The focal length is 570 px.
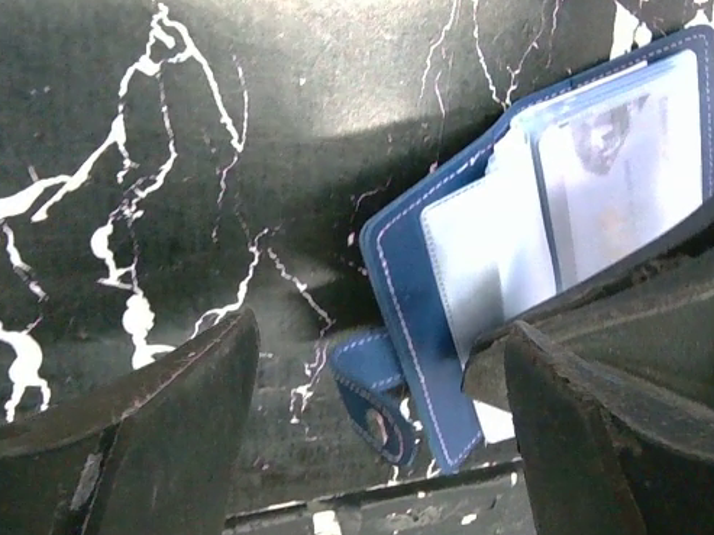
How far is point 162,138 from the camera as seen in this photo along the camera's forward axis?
158mm

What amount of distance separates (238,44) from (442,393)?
122mm

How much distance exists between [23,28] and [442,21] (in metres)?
0.111

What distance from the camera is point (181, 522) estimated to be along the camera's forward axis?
10.0 centimetres

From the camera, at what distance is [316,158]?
0.570 ft

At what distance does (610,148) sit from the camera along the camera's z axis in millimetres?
192

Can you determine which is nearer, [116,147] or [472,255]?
[116,147]

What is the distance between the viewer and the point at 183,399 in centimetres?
10.0

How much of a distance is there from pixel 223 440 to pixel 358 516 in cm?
14.5

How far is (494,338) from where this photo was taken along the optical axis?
17.2cm

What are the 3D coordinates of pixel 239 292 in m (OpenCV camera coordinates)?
(-0.037, 0.008, 0.184)

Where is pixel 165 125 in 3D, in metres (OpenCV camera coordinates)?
(-0.052, -0.039, 0.157)

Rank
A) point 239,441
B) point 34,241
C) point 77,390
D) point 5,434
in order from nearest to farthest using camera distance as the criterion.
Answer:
point 5,434
point 239,441
point 34,241
point 77,390

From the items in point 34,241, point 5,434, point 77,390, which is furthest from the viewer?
point 77,390

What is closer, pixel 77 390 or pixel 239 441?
pixel 239 441

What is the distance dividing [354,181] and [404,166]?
18 mm

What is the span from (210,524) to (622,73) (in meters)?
0.183

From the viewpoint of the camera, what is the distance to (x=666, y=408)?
88 mm

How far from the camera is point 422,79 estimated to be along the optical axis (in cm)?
17.3

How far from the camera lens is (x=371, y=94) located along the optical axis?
0.560ft

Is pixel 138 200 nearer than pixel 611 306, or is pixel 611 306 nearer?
pixel 611 306

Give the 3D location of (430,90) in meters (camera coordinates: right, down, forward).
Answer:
(0.023, -0.055, 0.176)

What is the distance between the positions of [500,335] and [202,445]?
0.315 ft
